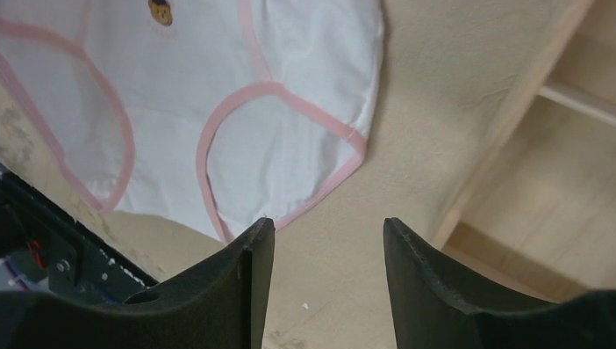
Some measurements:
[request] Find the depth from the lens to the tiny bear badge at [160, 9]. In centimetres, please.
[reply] 27.3 cm
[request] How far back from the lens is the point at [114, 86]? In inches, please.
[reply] 12.6 in
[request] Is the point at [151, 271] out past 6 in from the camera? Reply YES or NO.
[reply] YES
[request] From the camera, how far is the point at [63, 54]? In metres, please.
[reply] 0.336 m
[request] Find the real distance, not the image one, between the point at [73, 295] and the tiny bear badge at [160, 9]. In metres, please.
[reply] 0.368 m
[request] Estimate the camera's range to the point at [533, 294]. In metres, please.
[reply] 0.214 m
